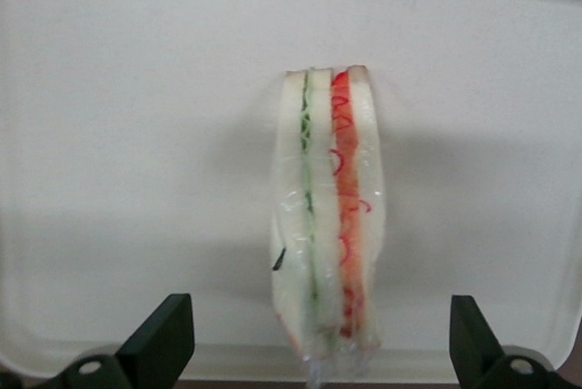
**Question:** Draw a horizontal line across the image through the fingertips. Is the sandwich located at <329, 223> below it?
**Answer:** Nope

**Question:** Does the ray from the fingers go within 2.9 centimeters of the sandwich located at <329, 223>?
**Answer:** Yep

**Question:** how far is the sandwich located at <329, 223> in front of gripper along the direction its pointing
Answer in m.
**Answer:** 0.039 meters

